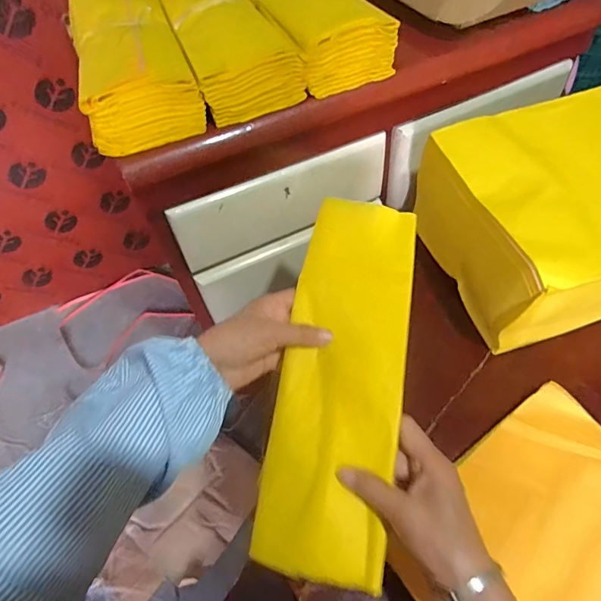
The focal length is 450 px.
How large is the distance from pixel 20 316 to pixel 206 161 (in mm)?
1026

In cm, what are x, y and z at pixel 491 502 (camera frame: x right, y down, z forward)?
(19.7, 20.8, 47.3)

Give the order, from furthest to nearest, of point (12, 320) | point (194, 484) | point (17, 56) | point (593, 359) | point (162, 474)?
point (12, 320) > point (194, 484) > point (17, 56) > point (593, 359) > point (162, 474)

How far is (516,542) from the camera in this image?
454mm

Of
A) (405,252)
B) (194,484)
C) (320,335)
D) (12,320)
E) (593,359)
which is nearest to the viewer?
(320,335)

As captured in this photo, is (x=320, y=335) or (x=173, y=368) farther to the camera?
(x=320, y=335)

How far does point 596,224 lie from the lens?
0.450 m

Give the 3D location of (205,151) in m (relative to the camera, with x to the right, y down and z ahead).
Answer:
(-0.116, -0.183, 0.540)

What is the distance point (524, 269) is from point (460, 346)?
16.6cm

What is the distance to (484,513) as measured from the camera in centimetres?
47.0

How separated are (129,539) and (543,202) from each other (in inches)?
38.50

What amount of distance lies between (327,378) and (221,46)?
1.239 ft

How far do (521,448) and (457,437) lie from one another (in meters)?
0.066

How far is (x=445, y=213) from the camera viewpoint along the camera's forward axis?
597 millimetres

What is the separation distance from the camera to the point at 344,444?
0.389 metres

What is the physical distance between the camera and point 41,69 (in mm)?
838

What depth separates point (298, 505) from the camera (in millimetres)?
381

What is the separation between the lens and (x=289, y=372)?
1.403 ft

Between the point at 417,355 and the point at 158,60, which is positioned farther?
the point at 417,355

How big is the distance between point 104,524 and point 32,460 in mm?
69

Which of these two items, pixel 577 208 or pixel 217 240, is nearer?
pixel 577 208

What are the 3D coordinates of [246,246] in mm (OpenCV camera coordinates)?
(-83, -85, 695)

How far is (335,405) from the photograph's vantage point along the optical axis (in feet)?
1.318
